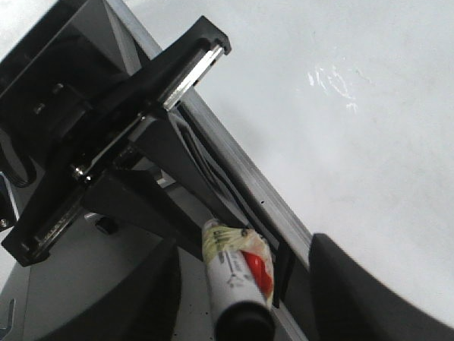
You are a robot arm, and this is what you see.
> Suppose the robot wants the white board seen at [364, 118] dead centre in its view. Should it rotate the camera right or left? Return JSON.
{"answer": "right"}
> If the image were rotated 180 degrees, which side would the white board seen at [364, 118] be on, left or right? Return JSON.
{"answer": "left"}
